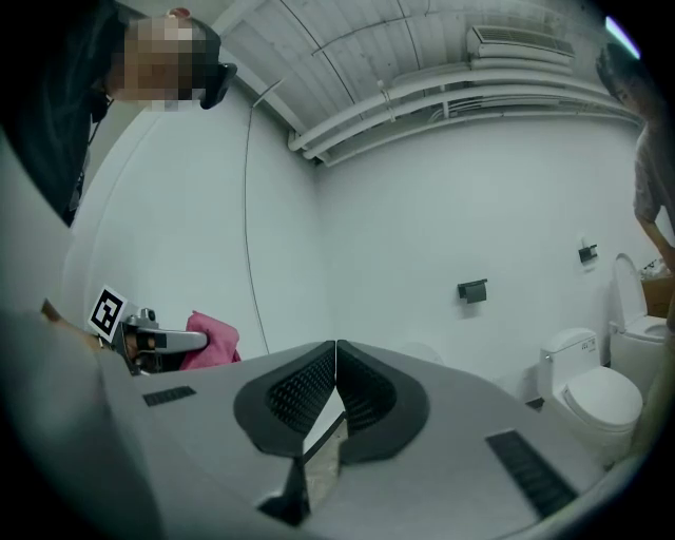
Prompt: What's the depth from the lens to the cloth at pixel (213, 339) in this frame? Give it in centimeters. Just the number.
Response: 18.0

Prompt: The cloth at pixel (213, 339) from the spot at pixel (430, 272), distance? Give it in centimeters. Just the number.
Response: 119.2

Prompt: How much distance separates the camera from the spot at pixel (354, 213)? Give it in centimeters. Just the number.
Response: 139.4

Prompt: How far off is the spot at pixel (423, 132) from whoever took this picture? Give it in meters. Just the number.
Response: 1.158

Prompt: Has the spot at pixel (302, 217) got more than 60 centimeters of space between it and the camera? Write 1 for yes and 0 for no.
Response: 1

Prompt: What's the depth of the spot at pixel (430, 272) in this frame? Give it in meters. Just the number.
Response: 1.035

